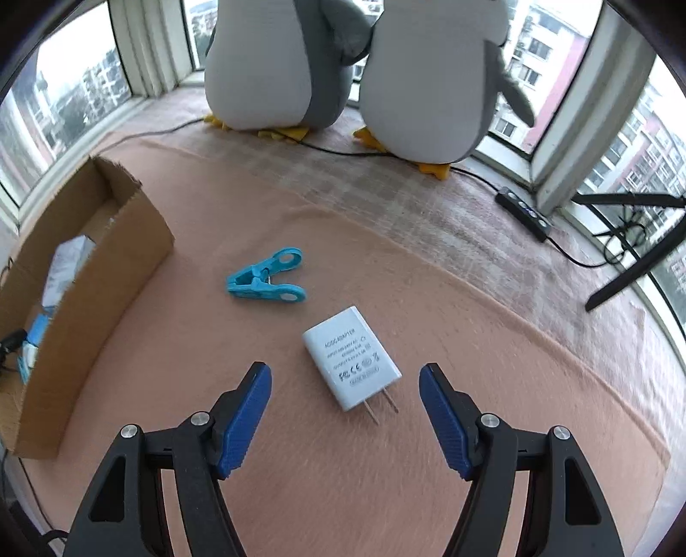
So how far away from us is the black power strip at (522, 214) in this picture? Answer in a sentence.
The camera is 8.3 in from the black power strip at (522, 214).

I'd like the distance from the camera to the point at (366, 489). Answer in a sentence.
It's about 4.8 in away.

How far does the white power adapter at (349, 363) lie from the point of view of this shot? Tell me briefly.
Depth: 5.1 in.

Tell me which of the point at (266, 207) and the point at (528, 404) is more distant from the lens. Tell me briefly.
The point at (266, 207), by depth.

Camera distance of the point at (239, 487)? Answer in a sentence.
Its depth is about 4.6 in.

The point at (203, 293) is how far from the camera? Answer in a sentence.
The point at (203, 293) sits about 6.5 in away.

What's the straight distance from the black power strip at (522, 214) over to the white power adapter at (349, 363)? Tell me briefly.
Somewhere around 8.8 in.

